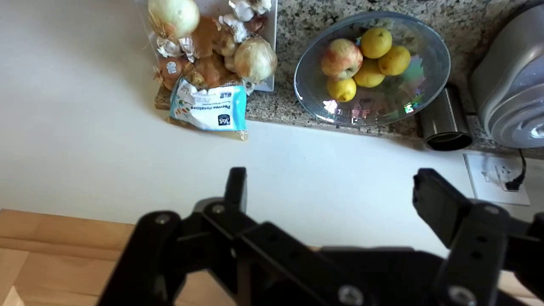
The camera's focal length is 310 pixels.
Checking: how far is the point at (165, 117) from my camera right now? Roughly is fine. ~75cm
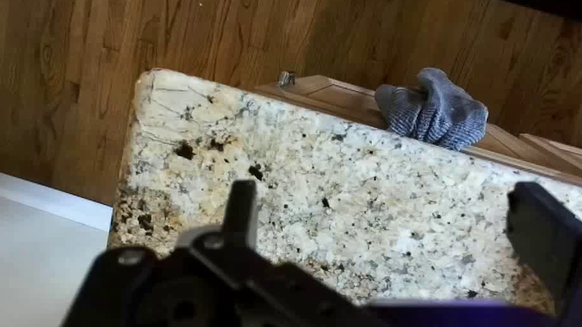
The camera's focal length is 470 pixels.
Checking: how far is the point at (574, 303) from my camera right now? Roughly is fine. ~9cm
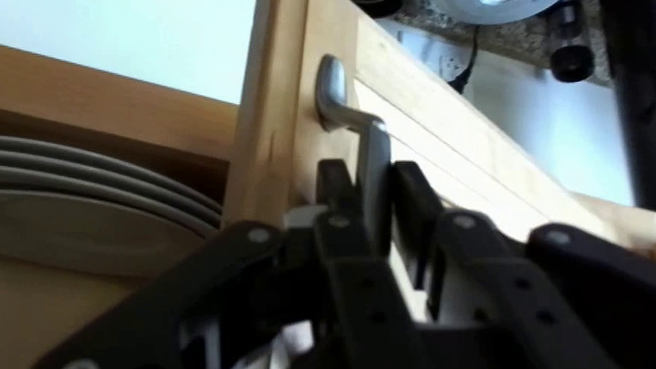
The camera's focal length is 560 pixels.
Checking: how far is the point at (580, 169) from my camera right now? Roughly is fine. ~93cm
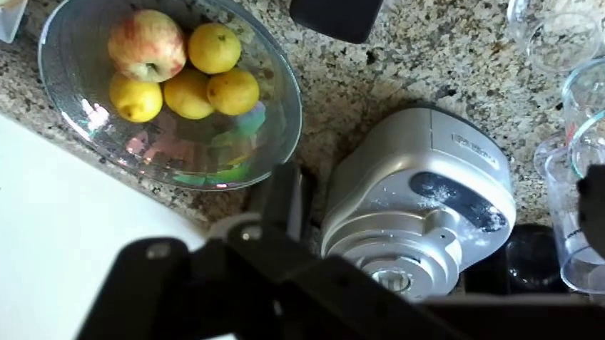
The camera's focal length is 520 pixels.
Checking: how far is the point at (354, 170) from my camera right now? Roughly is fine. ~67cm
